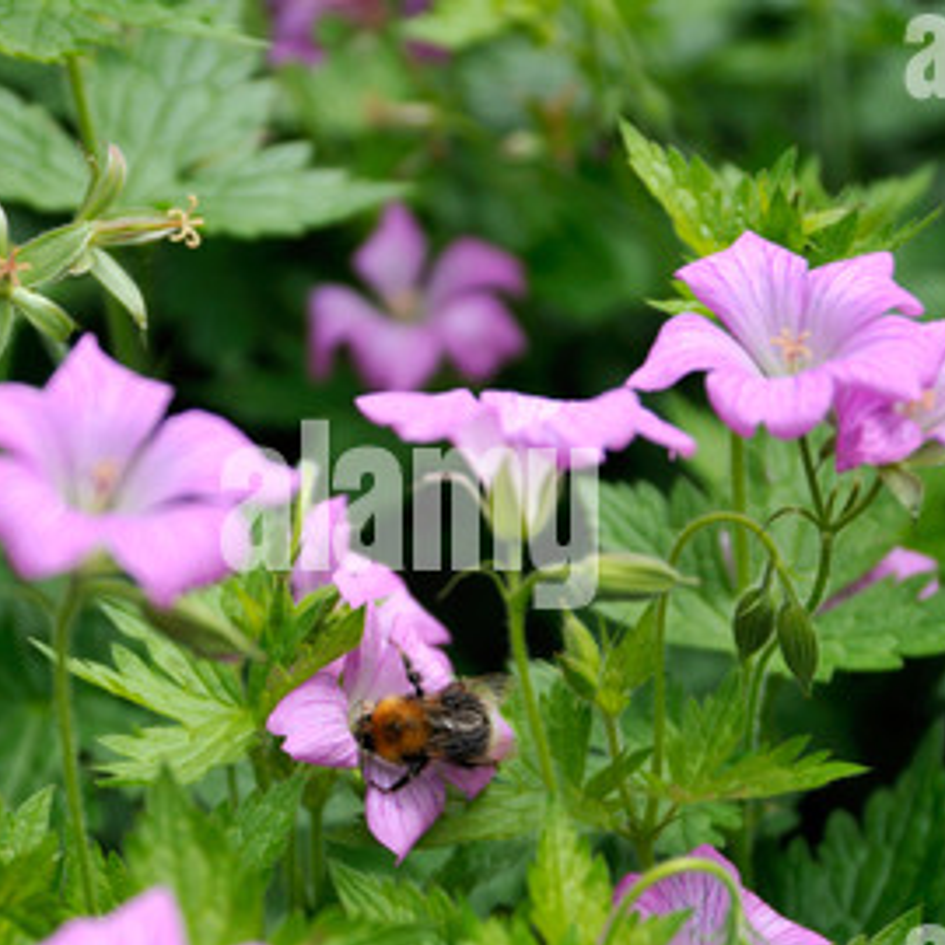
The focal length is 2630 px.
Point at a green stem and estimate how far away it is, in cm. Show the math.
Pixel: (71, 740)
Endpoints: (71, 579), (89, 911)
Apparent size = sqrt((89 - 71)**2 + (911 - 579)**2) = 332 px
Real size ~ 3.3 cm
Distance = focal length * real size / apparent size = 2630 * 3.3 / 332 = 26.1 cm
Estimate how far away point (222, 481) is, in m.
0.264
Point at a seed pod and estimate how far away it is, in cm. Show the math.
Pixel: (799, 642)
Endpoints: (789, 603), (806, 691)
Apparent size = sqrt((806 - 789)**2 + (691 - 603)**2) = 90 px
Real size ~ 1.0 cm
Distance = focal length * real size / apparent size = 2630 * 1.0 / 90 = 29.2 cm
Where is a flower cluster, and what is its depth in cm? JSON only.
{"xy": [845, 365], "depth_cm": 29.2}
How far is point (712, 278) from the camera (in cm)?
30.6
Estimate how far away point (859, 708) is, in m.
0.424
